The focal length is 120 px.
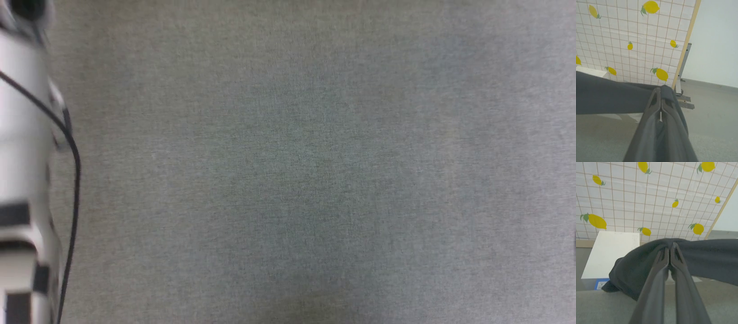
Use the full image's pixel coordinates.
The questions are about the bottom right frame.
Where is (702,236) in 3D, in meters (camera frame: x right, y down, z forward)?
(0.318, -0.048, 0.797)

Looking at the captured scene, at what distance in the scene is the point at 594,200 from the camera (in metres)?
0.543

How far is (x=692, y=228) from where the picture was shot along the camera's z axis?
0.732 meters

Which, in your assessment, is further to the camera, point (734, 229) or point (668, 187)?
point (734, 229)

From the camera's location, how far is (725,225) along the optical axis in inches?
40.00

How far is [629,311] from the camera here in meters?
0.217

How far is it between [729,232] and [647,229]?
880 mm

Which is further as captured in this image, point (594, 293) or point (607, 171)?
point (607, 171)

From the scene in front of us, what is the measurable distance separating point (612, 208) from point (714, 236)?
906 millimetres

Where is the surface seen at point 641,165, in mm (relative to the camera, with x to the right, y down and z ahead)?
(-63, -318, 464)

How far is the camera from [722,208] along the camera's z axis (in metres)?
0.651

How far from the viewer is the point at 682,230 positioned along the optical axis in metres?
0.738

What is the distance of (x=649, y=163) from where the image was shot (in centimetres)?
46.1

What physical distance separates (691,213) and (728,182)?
0.778ft

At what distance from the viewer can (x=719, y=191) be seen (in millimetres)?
577

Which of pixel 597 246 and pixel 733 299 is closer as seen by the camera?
pixel 733 299

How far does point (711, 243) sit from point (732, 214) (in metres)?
1.005
